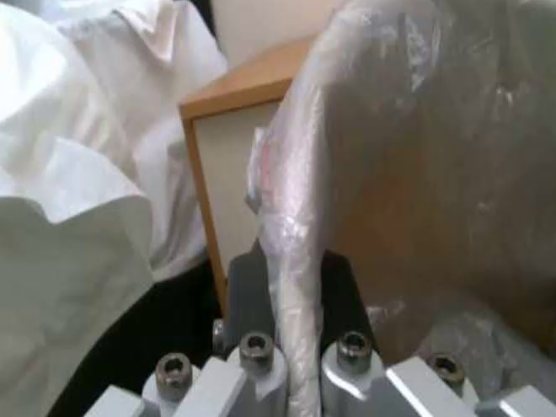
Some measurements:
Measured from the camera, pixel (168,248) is 498 mm away.
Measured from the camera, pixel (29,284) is 272 mm away.
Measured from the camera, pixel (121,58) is 490 mm away.
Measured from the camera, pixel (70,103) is 241 mm away.
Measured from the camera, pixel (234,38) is 751 mm away.
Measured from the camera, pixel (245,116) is 413 mm away.
